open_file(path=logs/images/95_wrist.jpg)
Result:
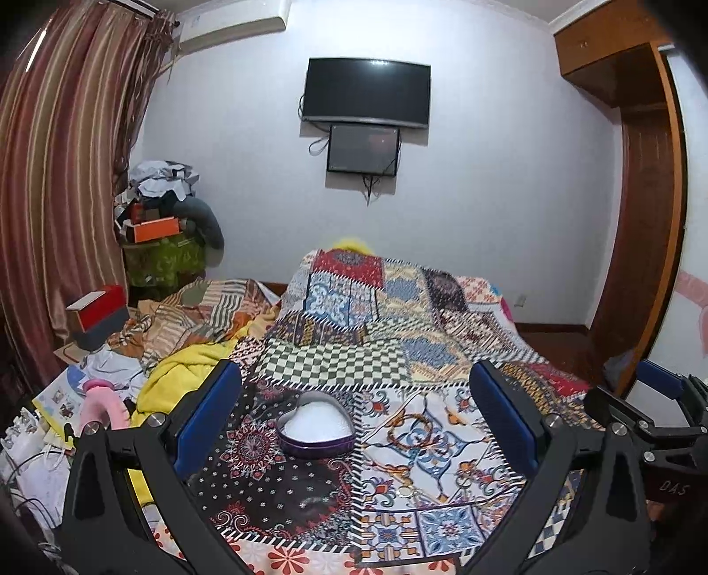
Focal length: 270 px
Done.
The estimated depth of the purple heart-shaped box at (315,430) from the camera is 1 ft.
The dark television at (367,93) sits 4 ft from the camera.
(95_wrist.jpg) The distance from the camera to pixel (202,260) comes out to 5 ft.
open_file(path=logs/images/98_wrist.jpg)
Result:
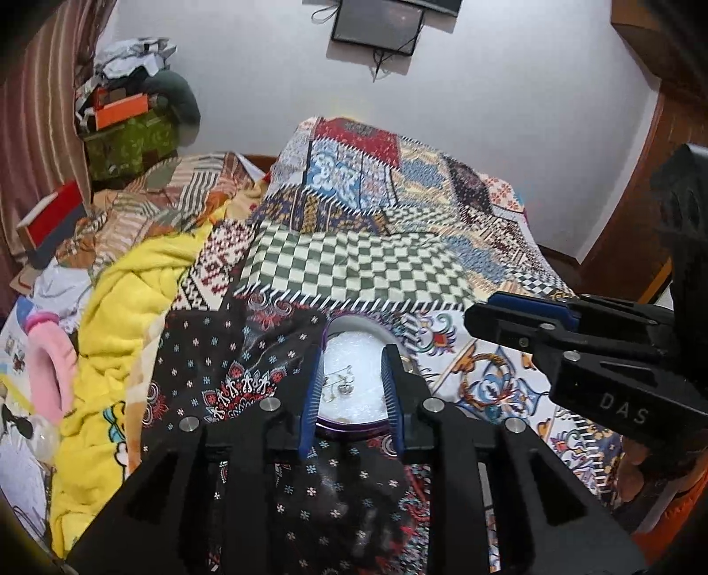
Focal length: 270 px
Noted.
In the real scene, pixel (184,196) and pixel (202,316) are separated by 2 ft, point to point.
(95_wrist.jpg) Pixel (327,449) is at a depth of 1 ft.
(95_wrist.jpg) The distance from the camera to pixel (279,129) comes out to 5 ft.
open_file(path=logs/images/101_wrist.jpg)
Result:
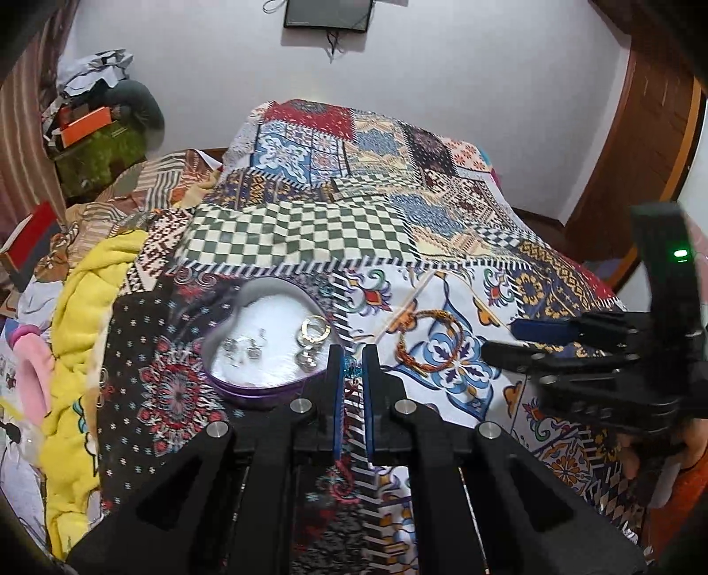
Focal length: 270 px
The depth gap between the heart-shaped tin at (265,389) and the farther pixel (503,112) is 3 ft.
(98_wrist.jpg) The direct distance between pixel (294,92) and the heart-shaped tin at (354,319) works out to 5 ft.
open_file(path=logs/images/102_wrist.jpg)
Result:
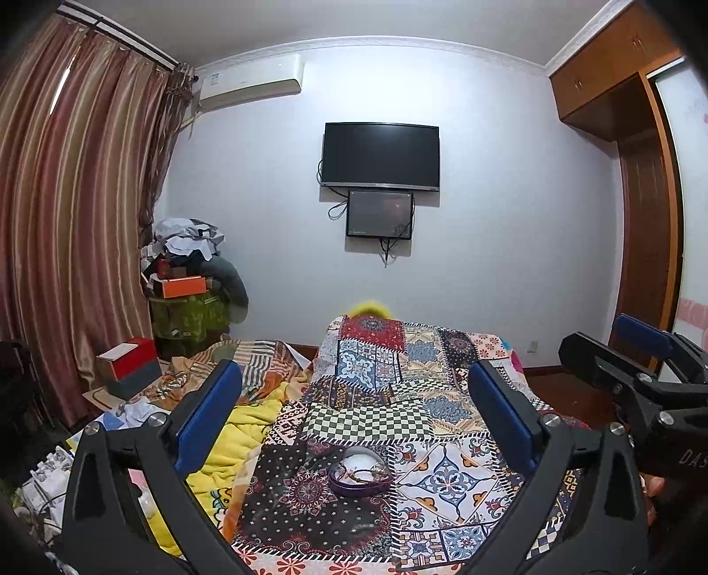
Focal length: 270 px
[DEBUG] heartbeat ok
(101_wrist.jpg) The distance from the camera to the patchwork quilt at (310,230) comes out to 1 ft.
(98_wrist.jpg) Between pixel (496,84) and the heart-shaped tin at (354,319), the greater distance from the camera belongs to pixel (496,84).
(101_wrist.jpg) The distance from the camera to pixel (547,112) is 4 ft.
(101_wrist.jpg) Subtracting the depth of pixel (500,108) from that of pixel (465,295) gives -3 ft.
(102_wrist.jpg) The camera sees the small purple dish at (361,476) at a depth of 1 ft.
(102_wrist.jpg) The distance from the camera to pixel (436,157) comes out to 5 ft.
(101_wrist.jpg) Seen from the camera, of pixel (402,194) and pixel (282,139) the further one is pixel (282,139).
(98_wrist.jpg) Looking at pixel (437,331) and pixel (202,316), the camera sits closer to pixel (202,316).
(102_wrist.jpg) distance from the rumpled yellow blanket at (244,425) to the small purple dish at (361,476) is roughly 1 ft
